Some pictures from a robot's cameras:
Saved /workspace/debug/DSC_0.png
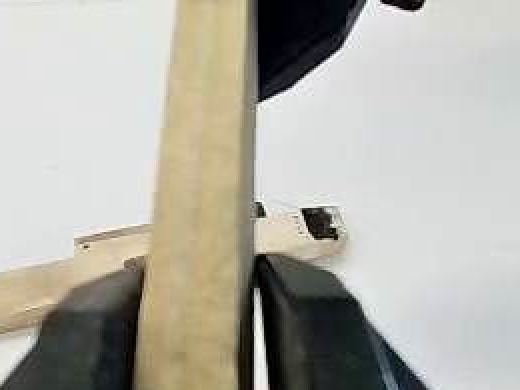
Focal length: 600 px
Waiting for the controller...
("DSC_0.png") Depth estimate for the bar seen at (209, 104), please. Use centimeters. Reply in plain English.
9.6 cm from the camera.
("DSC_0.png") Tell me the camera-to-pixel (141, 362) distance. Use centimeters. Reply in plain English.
Looks like 7.1 cm.
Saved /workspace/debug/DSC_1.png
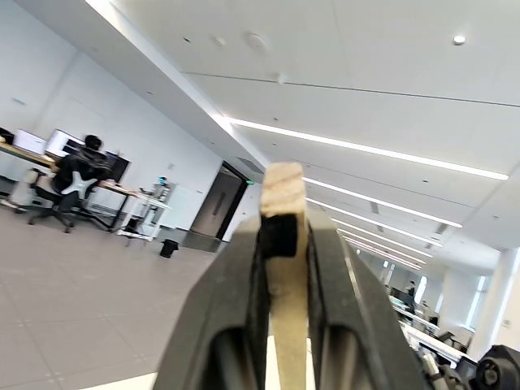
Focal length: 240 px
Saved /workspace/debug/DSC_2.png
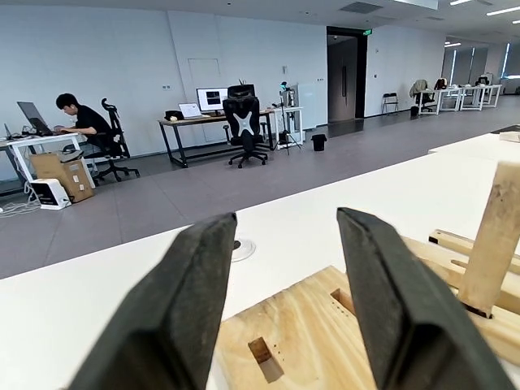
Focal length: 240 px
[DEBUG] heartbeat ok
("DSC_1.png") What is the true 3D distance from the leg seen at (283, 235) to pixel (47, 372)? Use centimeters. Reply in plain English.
The distance is about 173.4 cm.
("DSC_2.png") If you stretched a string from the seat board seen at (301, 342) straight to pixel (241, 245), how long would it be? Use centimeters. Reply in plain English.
Around 21.4 cm, point to point.
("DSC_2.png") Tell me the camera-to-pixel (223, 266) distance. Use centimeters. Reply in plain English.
I'd say 8.5 cm.
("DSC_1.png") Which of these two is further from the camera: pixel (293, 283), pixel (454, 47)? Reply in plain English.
Pixel (454, 47) is the farther one.
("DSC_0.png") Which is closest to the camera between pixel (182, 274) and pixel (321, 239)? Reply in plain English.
Pretty sure it's pixel (182, 274).
